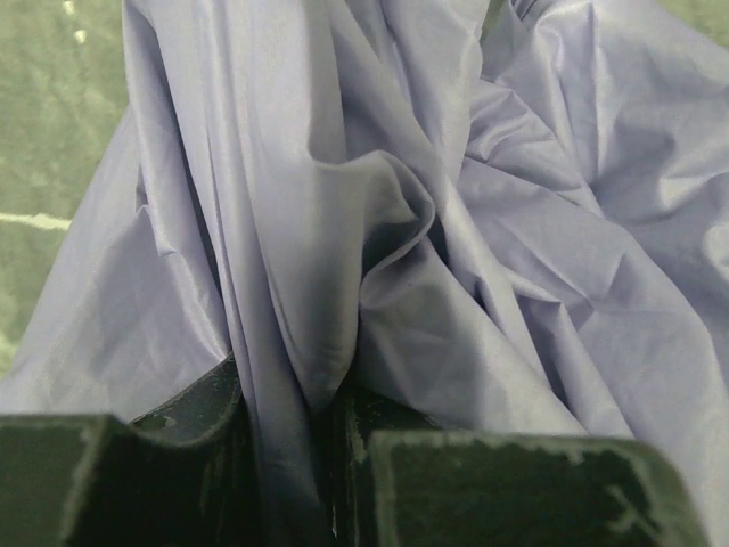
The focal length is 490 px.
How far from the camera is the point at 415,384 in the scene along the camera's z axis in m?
0.09

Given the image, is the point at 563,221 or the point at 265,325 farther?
the point at 563,221

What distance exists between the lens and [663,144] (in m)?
0.12

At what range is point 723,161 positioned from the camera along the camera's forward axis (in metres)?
0.12

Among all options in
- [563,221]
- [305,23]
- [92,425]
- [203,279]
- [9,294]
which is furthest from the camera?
[9,294]

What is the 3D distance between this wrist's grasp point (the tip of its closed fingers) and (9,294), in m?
0.14

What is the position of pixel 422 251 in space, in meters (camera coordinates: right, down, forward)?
(0.011, -0.004, 0.097)

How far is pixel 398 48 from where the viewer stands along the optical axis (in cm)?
11.3

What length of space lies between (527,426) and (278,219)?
52mm

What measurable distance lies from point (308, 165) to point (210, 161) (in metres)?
0.03

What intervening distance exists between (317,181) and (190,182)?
46mm

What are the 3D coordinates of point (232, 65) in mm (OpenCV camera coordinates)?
(-22, -35, 80)

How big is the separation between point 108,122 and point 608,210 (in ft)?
0.55

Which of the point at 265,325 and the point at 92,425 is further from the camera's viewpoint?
the point at 265,325

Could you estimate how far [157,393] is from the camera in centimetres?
10.2

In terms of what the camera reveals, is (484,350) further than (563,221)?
No

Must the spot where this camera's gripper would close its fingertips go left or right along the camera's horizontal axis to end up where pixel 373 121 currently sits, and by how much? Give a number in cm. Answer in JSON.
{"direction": "right", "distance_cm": 1.9}

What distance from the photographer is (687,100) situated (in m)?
0.12

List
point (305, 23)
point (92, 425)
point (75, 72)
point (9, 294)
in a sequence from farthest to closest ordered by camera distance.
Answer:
point (9, 294)
point (75, 72)
point (305, 23)
point (92, 425)

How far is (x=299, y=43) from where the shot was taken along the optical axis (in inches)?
2.95

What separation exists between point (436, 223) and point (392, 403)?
1.49 inches

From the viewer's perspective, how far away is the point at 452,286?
92 mm

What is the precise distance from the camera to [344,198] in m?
0.08

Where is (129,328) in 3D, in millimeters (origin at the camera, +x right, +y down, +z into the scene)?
(-53, 12, 107)

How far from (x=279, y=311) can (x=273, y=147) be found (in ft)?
0.09

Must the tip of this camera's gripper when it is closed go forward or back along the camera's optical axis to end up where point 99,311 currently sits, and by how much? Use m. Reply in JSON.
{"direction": "back", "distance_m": 0.041}

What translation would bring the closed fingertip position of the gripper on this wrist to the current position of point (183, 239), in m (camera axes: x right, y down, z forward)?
(-0.023, -0.026, -0.043)
